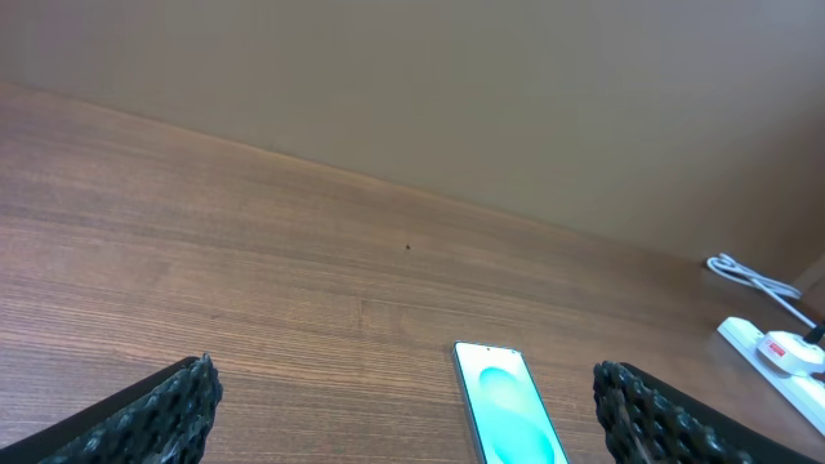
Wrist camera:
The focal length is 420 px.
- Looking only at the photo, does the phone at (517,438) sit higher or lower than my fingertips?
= Lower
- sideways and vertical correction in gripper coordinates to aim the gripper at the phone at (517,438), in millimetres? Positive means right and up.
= [77, -196]
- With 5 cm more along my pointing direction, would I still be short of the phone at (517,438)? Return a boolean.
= True
